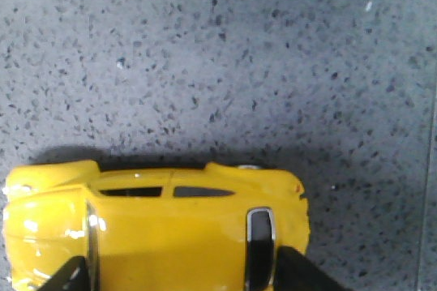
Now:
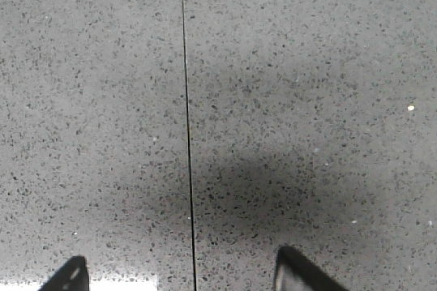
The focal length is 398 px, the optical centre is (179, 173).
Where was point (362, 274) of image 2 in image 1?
out of view
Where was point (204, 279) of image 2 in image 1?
out of view
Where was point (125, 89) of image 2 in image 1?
[313, 31]
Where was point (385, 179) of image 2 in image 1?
out of view
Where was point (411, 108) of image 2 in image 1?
out of view
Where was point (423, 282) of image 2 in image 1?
out of view
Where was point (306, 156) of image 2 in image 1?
out of view
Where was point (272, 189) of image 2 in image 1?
out of view
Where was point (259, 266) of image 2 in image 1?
out of view
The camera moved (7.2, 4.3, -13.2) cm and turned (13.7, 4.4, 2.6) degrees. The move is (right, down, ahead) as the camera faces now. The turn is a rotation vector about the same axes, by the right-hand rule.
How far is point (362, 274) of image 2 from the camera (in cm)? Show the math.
Same point in image 1: out of view, so can't triangulate
Depth ~ 27.3 cm
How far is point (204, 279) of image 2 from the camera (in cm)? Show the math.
Same point in image 1: out of view, so can't triangulate
Depth ~ 27.0 cm
